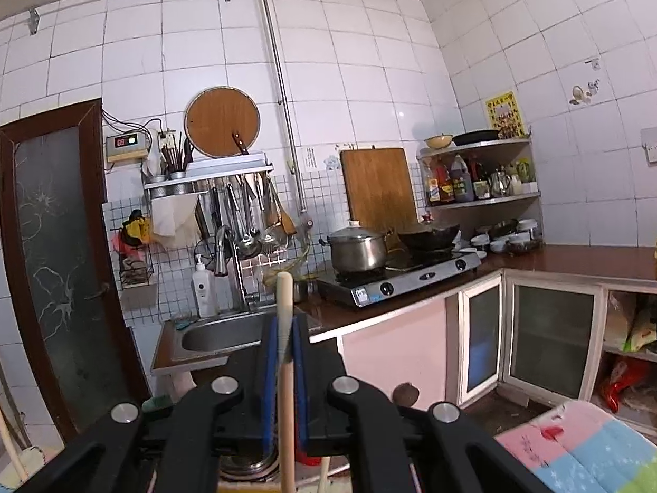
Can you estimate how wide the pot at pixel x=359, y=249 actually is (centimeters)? around 25.0 cm
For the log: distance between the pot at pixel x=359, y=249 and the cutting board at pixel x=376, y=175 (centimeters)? around 63.2 cm
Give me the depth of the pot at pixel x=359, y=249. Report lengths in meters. around 1.264 m
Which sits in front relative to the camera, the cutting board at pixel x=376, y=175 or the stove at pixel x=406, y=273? the stove
